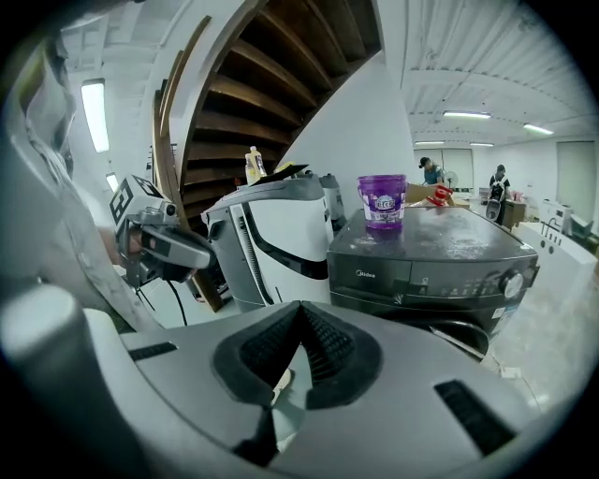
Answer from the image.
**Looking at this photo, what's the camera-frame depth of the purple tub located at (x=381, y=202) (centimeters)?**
Roughly 41.7 centimeters

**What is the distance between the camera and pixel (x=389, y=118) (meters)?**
Roughly 1.170 meters

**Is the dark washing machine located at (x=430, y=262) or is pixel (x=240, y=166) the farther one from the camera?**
Pixel (x=240, y=166)

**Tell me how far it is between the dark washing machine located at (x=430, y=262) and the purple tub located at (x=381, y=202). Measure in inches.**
Roughly 9.7 inches

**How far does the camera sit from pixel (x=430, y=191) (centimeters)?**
Roughly 95.8 centimeters

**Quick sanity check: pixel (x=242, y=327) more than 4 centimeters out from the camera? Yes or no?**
Yes

